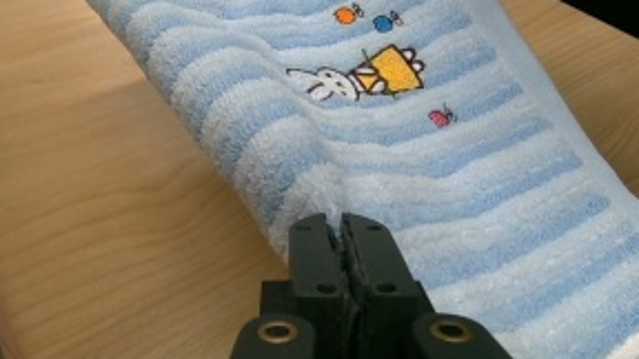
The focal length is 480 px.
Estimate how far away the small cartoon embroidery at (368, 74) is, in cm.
19.9
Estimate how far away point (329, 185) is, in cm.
13.3
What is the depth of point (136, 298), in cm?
18.5
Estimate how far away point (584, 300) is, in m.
0.154
